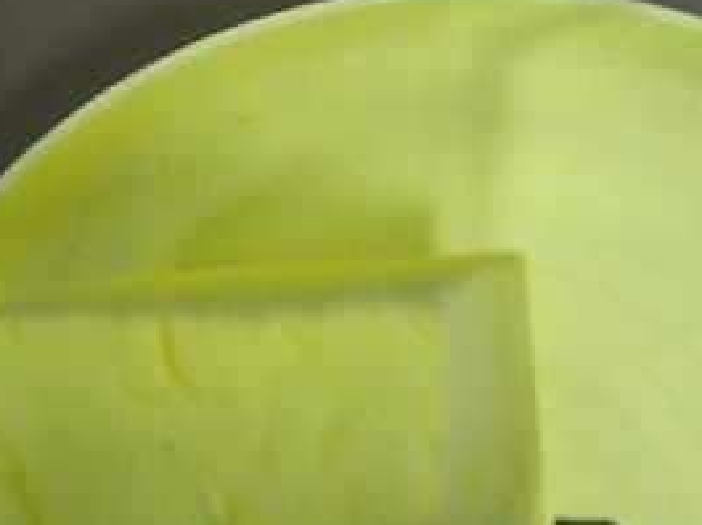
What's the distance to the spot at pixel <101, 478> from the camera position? 140 millimetres
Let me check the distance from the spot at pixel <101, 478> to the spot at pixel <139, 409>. 9 millimetres
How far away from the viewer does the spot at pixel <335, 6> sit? 184 millimetres
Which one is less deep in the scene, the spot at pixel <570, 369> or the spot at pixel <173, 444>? The spot at pixel <173, 444>
